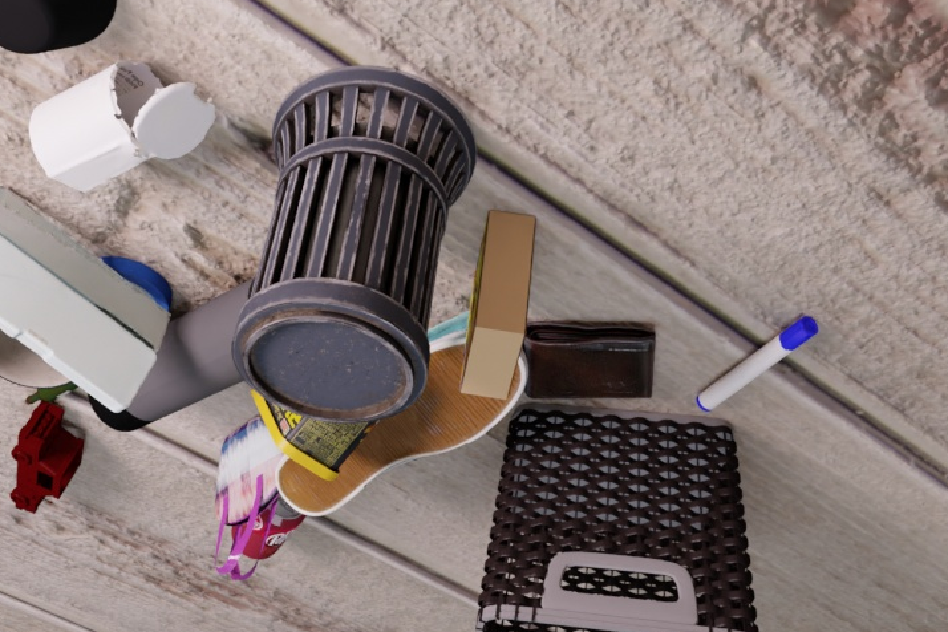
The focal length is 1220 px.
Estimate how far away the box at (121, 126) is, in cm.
94.0
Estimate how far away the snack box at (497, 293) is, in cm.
100.8
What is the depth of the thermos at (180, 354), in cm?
117.7
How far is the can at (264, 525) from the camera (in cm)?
143.1
